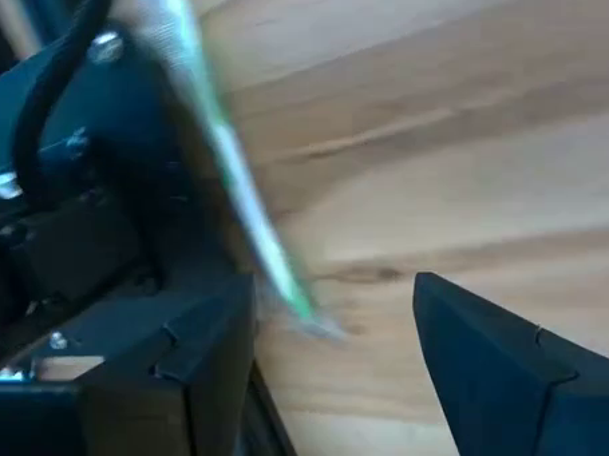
In this image, the green toothbrush located at (241, 209) sits on the gripper's left.
Along the gripper's pointing direction, the green toothbrush located at (241, 209) lies ahead of the fingertips by 66 mm.
